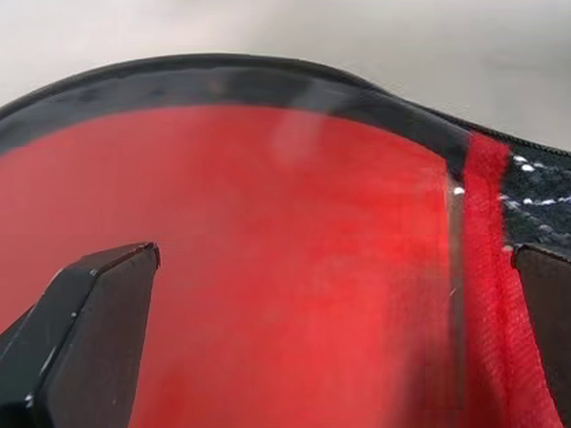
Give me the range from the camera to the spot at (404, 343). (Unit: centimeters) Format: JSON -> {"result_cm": 12}
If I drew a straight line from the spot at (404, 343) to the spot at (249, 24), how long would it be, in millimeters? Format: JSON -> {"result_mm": 168}
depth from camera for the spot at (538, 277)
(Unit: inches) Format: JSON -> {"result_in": 4}
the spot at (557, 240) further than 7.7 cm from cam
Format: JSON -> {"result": true}
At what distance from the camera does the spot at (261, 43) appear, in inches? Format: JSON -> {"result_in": 9}
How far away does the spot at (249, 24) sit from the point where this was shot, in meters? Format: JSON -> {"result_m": 0.24}
